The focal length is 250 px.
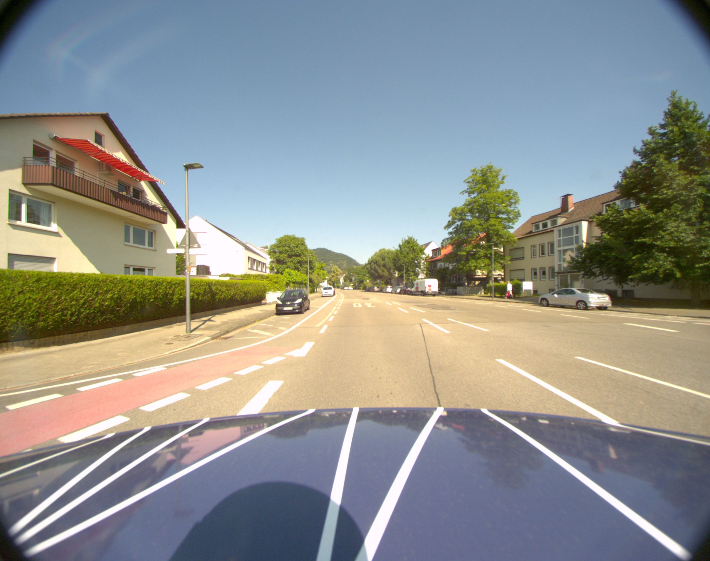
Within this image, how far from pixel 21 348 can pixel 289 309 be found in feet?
30.4

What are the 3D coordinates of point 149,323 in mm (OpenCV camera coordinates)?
(-7700, 1496, 9297)

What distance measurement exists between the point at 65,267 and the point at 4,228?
8.94 feet

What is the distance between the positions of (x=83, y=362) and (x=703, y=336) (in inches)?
680

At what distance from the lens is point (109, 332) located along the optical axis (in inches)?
305

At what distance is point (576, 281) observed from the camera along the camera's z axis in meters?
26.9

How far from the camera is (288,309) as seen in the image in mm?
14169

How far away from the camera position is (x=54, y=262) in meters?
12.4

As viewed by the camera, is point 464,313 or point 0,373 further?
point 464,313

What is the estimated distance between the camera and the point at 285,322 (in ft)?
40.1

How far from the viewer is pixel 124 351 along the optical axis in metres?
6.84

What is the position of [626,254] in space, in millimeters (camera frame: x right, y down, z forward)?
(16980, -1776, 15660)

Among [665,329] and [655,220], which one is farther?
[655,220]

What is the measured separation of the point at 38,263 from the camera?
11.8 m

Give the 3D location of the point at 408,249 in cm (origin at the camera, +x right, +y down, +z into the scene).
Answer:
(1123, -723, 5361)

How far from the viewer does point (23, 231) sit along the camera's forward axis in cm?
1120

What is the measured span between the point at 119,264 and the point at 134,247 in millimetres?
1543

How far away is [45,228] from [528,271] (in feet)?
137

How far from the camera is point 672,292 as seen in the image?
18.9 metres

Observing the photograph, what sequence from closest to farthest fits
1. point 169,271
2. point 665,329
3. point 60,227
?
point 665,329 < point 60,227 < point 169,271

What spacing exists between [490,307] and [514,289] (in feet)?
33.8

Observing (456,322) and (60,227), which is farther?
(60,227)

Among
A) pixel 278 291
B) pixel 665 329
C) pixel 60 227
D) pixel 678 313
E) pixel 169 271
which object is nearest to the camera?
pixel 665 329
